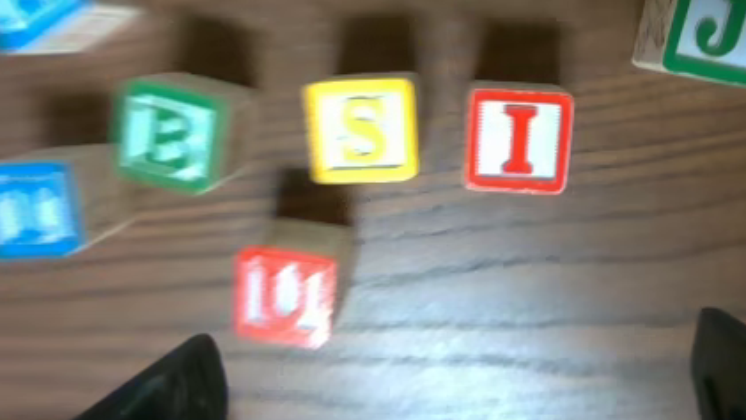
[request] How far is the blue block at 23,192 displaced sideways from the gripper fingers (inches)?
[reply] Around 5.1 inches left.
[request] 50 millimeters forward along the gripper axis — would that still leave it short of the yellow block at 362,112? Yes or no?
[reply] yes
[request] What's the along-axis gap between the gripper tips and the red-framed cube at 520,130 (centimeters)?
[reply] Approximately 8.4 centimeters.
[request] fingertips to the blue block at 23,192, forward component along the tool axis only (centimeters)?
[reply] 8.5 centimeters.
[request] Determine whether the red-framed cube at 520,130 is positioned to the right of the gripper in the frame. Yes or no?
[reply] yes
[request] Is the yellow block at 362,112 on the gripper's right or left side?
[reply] My answer: left.
